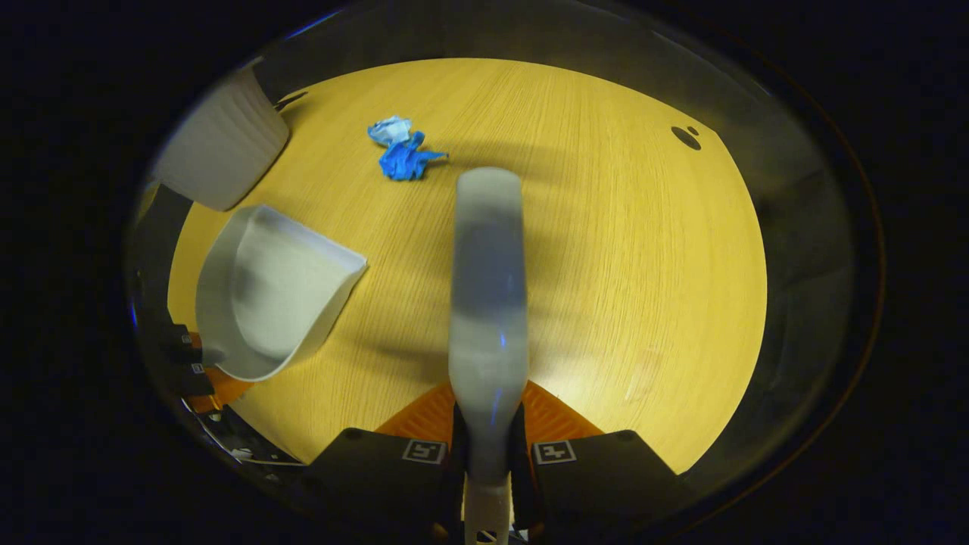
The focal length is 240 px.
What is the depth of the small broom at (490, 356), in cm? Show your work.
Real span: about 3.5 cm
Edge pixels: (449, 356), (527, 356)
Span in pixels = 527 - 449 = 78 px
Distance from the camera = focal length * real span / span in pixels = 240 * 3.5 / 78 = 10.8 cm
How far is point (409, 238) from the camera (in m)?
0.192
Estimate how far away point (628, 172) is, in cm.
20.4
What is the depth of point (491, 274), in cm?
10.7
